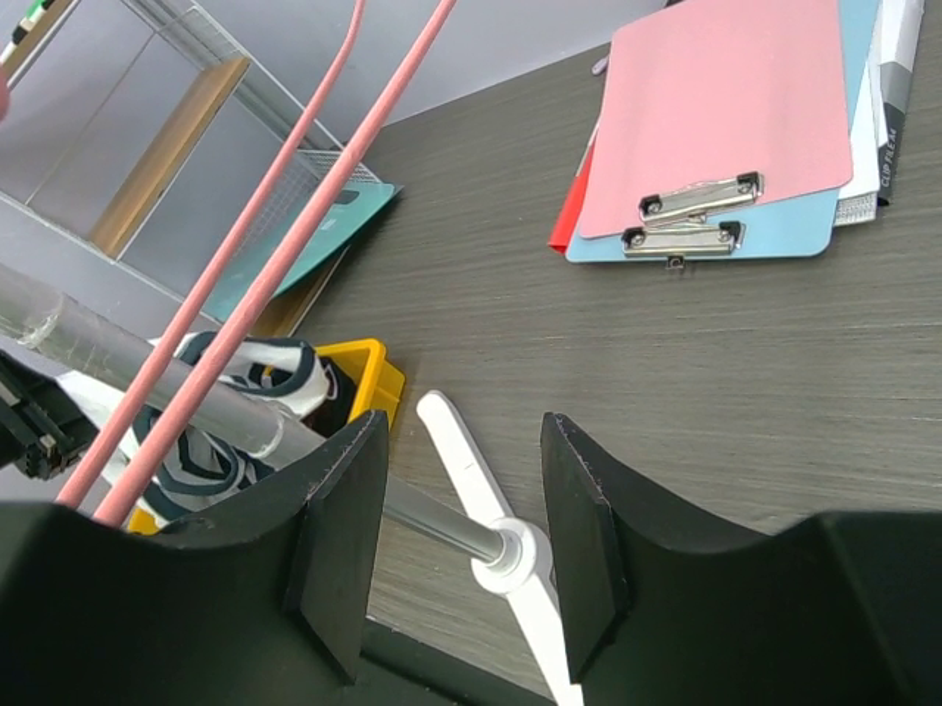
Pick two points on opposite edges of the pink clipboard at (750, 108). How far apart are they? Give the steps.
Real size ≈ 22.4 cm
Endpoints: (600, 122), (844, 100)
Size in the image = √((844 − 600)² + (122 − 100)²) = 245 px
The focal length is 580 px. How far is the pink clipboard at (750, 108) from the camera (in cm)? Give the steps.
Depth = focal length × real size / size in the image = 580 × 22.4 / 245 = 53.0 cm
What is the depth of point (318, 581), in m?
0.081
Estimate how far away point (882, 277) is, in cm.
39.1
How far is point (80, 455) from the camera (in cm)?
46.6
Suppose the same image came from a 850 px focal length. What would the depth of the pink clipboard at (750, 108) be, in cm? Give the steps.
Depth = focal length × real size / size in the image = 850 × 22.4 / 245 = 77.7 cm
